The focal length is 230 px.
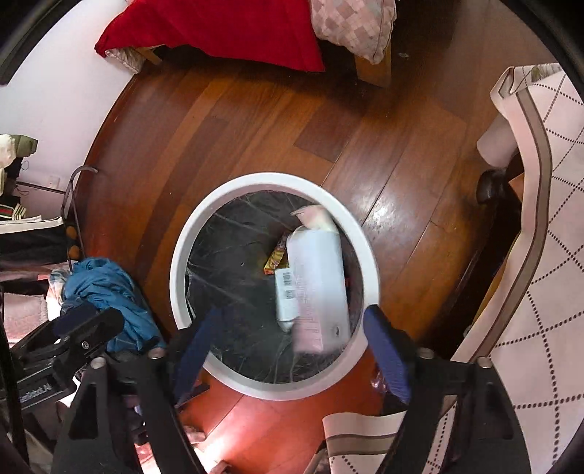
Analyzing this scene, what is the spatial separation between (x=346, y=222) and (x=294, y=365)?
0.579 feet

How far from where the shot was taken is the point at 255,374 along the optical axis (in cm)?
23.4

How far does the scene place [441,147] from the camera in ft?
1.26

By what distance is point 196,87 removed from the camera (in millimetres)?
650

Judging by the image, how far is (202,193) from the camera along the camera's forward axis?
1.893 ft

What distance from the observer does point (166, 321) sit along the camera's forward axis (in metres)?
0.60

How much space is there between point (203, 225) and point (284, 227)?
5.48 inches

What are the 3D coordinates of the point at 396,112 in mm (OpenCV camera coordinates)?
(252, -322, 420)

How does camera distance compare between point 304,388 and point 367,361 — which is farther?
point 367,361

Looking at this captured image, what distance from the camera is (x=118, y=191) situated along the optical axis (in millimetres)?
760

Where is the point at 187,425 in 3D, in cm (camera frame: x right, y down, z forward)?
(-37.1, 64.3, 56.1)

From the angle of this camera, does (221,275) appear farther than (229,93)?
No

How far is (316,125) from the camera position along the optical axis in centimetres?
48.2

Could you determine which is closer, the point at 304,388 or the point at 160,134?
the point at 304,388

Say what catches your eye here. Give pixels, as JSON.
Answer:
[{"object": "cloth-covered desk", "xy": [540, 255]}, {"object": "pale tall carton", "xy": [317, 287]}]

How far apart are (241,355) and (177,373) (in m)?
0.21

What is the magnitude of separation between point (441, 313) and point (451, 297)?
0.127ft

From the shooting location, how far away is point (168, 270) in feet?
1.97
